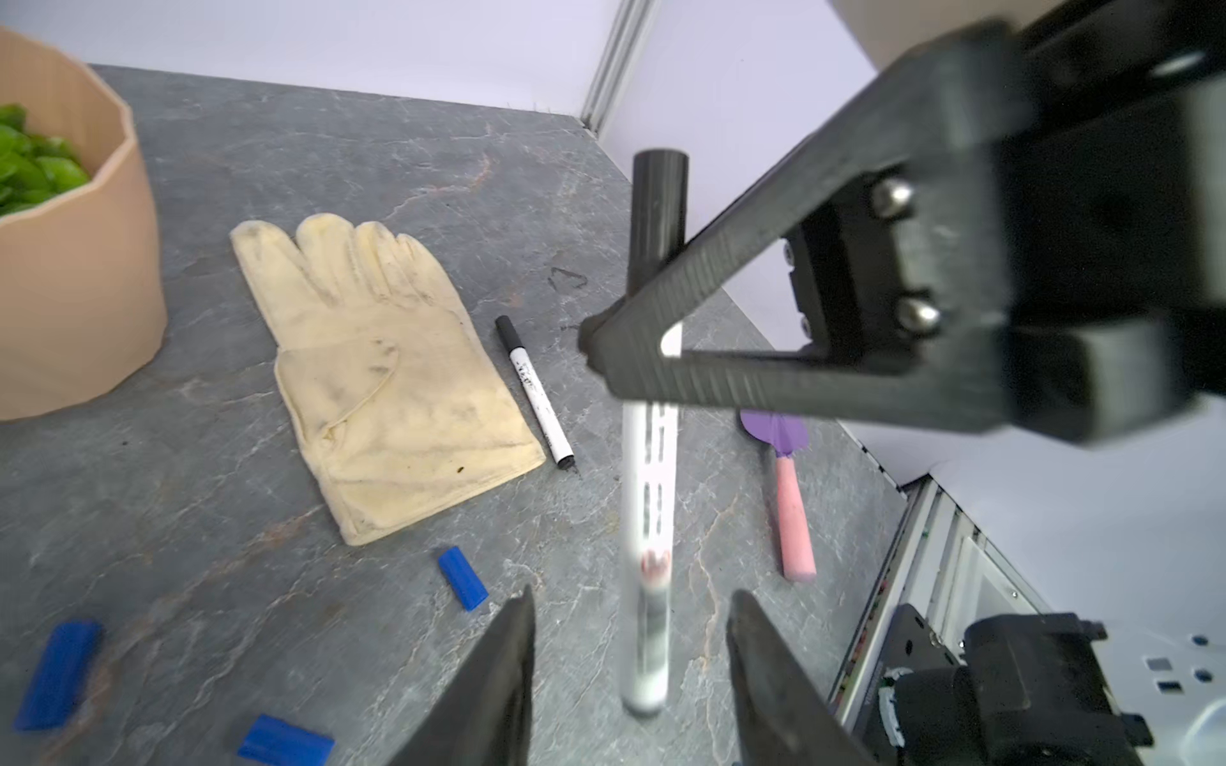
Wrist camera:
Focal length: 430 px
the cream fabric glove at pixel x=410, y=429 depth value: 290 mm.
the cream fabric glove at pixel x=410, y=429–the white pen at pixel x=564, y=456 distance: 106 mm.
width of the cream fabric glove at pixel x=410, y=429: 137 mm.
distance camera to the blue cap at pixel x=453, y=565: 253 mm.
